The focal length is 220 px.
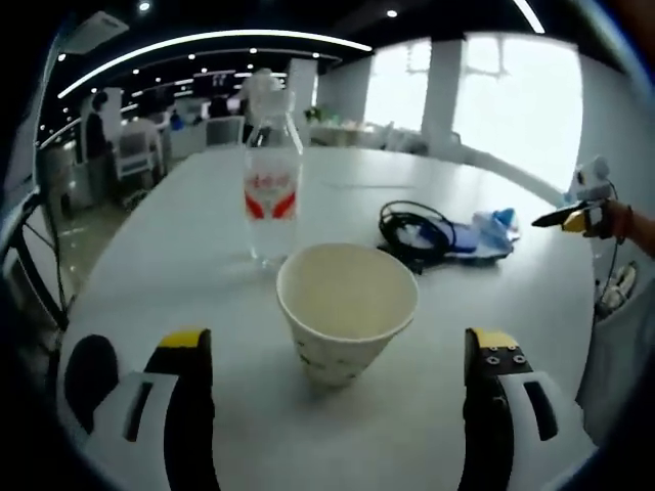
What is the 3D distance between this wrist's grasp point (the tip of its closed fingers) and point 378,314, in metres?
0.029

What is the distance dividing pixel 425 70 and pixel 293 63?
362.0 centimetres

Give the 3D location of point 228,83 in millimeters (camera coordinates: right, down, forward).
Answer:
(-1451, -2118, 2106)

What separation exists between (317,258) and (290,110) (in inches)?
5.06

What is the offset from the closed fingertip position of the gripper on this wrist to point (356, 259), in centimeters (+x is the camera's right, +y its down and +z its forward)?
(1.5, -3.9, 0.6)

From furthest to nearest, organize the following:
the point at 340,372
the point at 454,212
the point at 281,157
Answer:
the point at 454,212 → the point at 281,157 → the point at 340,372

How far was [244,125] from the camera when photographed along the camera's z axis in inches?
82.25

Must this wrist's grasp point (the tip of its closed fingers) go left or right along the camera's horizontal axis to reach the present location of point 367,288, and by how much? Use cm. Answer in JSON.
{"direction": "right", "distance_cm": 2.2}

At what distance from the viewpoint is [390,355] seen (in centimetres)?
15.0

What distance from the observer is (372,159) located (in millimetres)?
868

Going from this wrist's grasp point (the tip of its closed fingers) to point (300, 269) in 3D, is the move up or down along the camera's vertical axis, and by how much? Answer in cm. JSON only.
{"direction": "up", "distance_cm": 3.4}

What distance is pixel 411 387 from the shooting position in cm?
12.4

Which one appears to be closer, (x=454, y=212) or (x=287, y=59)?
(x=454, y=212)

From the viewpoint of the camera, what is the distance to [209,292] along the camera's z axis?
0.590ft

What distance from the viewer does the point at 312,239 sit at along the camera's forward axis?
0.920 feet

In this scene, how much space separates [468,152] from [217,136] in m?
2.945

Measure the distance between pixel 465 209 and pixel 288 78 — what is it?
19.888ft

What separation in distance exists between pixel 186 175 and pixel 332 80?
6263mm

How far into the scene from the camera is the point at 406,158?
1075mm

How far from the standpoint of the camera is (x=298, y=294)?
12.0 cm

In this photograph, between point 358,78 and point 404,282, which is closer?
point 404,282

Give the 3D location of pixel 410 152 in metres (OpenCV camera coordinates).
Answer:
(0.918, -1.061, 2.397)

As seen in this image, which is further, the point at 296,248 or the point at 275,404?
the point at 296,248

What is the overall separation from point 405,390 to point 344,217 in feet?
0.892

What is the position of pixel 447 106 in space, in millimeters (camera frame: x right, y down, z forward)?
(1554, -1843, 2306)

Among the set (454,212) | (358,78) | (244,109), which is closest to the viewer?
(454,212)

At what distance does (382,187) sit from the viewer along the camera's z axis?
52.2cm
